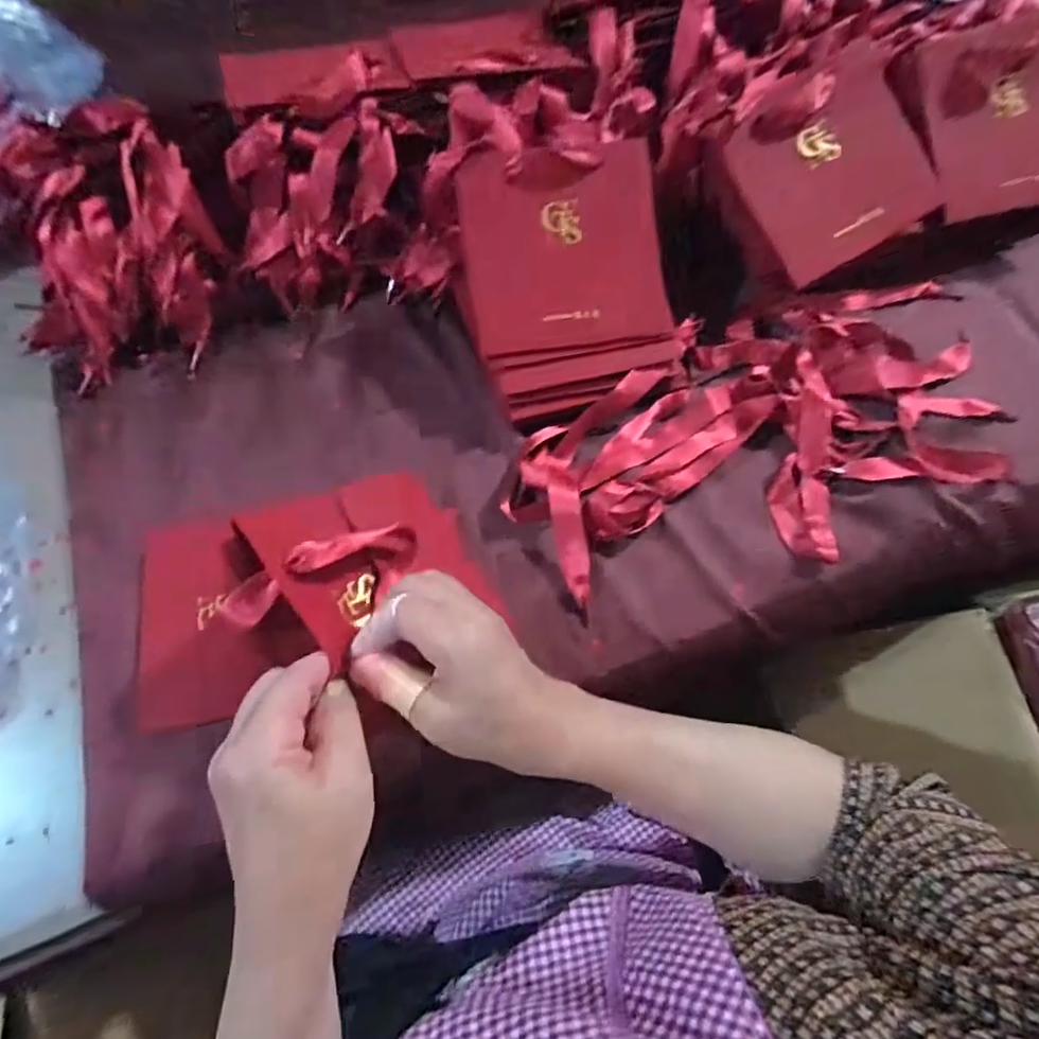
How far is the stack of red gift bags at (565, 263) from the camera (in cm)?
44.5
